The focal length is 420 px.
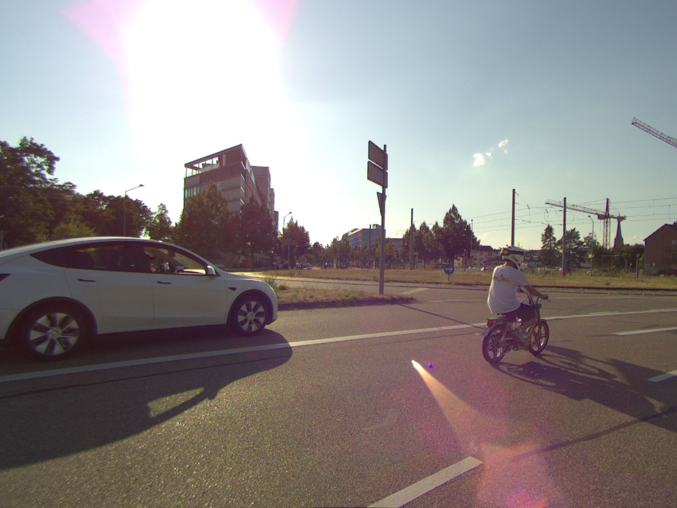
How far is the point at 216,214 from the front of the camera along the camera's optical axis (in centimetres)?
6522

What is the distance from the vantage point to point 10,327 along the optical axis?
203 inches

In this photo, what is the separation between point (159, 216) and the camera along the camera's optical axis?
2268 inches

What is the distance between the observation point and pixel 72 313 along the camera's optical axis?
18.5 ft

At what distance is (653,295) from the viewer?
16.9 meters

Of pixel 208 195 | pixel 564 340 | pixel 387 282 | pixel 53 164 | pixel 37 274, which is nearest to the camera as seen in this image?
pixel 37 274

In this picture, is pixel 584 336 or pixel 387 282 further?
pixel 387 282

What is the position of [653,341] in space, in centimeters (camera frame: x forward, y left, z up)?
(755, -586, -157)

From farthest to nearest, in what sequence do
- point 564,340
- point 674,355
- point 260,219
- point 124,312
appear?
point 260,219
point 564,340
point 674,355
point 124,312

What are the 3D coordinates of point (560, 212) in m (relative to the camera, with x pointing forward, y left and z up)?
(46.60, -25.28, 4.53)

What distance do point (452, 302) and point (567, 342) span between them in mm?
5712

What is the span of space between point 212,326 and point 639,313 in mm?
11262

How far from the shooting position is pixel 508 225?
42223 mm

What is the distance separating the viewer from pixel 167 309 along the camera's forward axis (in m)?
6.49

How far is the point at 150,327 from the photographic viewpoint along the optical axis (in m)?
6.35

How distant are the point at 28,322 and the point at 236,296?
2910mm

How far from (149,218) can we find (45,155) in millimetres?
14159

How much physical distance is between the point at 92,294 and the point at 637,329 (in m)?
10.3

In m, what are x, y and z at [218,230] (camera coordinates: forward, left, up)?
(63.02, 17.90, 3.47)

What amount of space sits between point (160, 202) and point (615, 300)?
183 ft

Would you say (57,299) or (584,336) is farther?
(584,336)

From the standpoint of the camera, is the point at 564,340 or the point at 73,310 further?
the point at 564,340

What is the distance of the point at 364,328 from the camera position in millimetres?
8431
